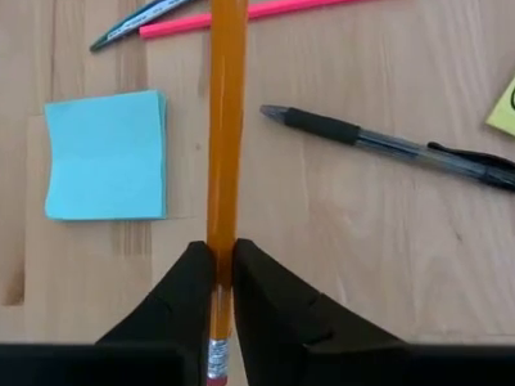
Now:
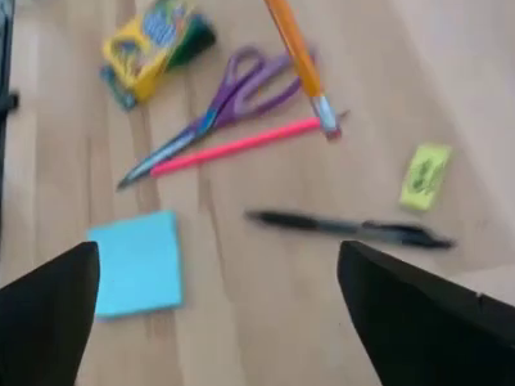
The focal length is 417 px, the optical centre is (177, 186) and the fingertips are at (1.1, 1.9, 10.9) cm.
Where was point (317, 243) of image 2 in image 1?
[356, 163]
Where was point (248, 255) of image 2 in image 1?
[257, 165]
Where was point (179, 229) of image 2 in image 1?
[168, 119]
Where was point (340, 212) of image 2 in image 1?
[399, 123]
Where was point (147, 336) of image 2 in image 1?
[113, 249]
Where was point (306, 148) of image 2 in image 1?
[367, 22]
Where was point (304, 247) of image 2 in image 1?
[336, 165]
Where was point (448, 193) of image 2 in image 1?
out of view
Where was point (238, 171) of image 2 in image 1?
[262, 46]
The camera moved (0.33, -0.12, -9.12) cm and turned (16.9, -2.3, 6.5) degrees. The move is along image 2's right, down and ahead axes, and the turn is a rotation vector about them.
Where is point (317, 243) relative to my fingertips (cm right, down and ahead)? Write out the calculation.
Same point in image 1: (356, 163)
Lens distortion: small
Corrected for the turn = (356, 163) rotated by (-16.9, 2.3, -6.5) degrees = (383, 266)
Parallax in x = 383 - 317 = 66 px
Pixels from centre = 383 - 177 = 206 px
Depth = (focal length × move right - pixels from centre × move ahead) / parallax = (417 × 0.33 - 206 × (-9.12)) / 66 = (137.61 - (-1878.72)) / 66 = 2016.33 / 66 = 30.6 cm
Right of the camera = (x - centre x) × depth / focal length = (317 - 177) × 30.6 / 417 = 10.3 cm
Down from the camera = (y - centre y) × depth / focal length = (243 - 186) × 30.6 / 417 = 4.2 cm
Offset = (right, down, depth) - fingertips = (10.3, 4.2, 30.6) - (1.1, 1.9, 10.9) = (9.2, 2.3, 19.7) cm
Between the fingers? no
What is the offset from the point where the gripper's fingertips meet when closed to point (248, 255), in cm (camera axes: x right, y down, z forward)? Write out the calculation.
Same point in image 1: (257, 165)
Lens distortion: small
Corrected for the turn = (257, 165) rotated by (-16.9, 2.3, -6.5) degrees = (281, 280)
Parallax in x = 281 - 248 = 33 px
Pixels from centre = 281 - 177 = 104 px
Depth = (focal length × move right - pixels from centre × move ahead) / parallax = (417 × 0.33 - 104 × (-9.12)) / 33 = (137.61 - (-948.48)) / 33 = 1086.09 / 33 = 32.9 cm
Right of the camera = (x - centre x) × depth / focal length = (248 - 177) × 32.9 / 417 = 5.6 cm
Down from the camera = (y - centre y) × depth / focal length = (255 - 186) × 32.9 / 417 = 5.4 cm
Offset = (right, down, depth) - fingertips = (5.6, 5.4, 32.9) - (1.1, 1.9, 10.9) = (4.5, 3.5, 22.0) cm
Between the fingers? no
